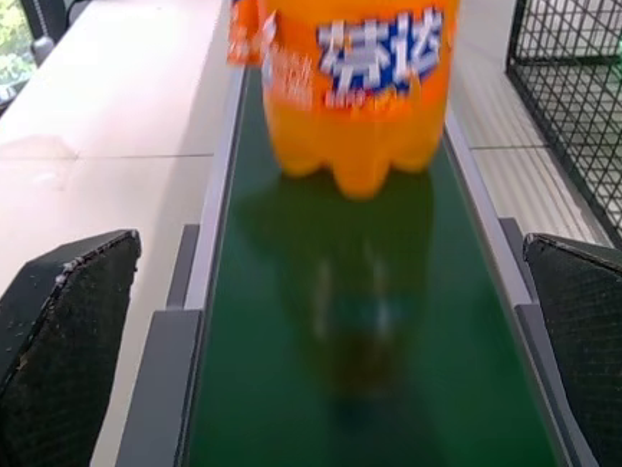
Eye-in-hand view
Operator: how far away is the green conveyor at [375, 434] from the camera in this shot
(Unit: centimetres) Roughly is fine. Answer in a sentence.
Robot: Looking through the camera, the green conveyor at [375, 434] is about 14 cm away.
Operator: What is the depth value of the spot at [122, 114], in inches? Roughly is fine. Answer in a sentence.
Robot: The camera is separated from the spot at [122, 114] by 16 in.
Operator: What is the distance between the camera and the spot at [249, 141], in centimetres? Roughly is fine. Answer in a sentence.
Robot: Relative to the camera, the spot at [249, 141] sits at a depth of 25 cm.
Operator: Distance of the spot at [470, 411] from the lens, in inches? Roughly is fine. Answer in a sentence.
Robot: The camera is separated from the spot at [470, 411] by 6 in.
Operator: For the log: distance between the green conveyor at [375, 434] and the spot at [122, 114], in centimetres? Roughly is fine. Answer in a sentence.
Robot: From the green conveyor at [375, 434] to the spot at [122, 114] it is 33 cm.
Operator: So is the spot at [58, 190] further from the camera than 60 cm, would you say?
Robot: no
